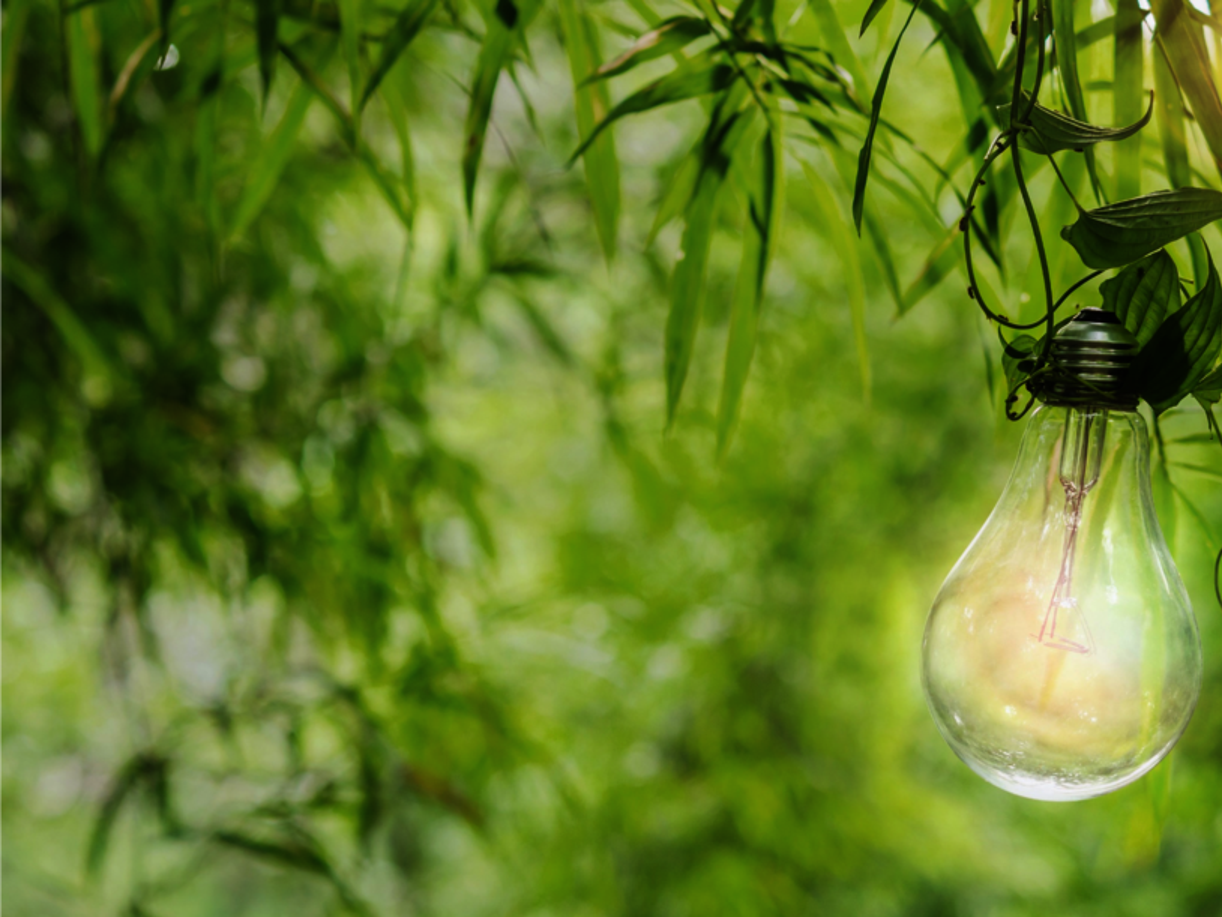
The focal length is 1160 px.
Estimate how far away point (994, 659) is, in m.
0.26
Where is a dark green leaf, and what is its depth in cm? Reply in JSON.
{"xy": [1147, 224], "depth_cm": 22.0}
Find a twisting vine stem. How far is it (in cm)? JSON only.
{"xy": [1219, 556], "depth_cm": 27.2}
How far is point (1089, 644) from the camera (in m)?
0.25
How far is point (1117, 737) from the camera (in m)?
0.26
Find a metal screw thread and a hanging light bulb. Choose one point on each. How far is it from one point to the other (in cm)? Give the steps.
Metal screw thread: pixel (1090, 365), depth ≈ 24.3 cm
Hanging light bulb: pixel (1068, 596), depth ≈ 25.7 cm
Offset in the image plane ≈ 4.9 cm
Depth offset = 25.7 − 24.3 = 1.4 cm
Total distance = √(offset in the image plane² + depth offset²) = √(4.9² + 1.4²) = 5.1 cm
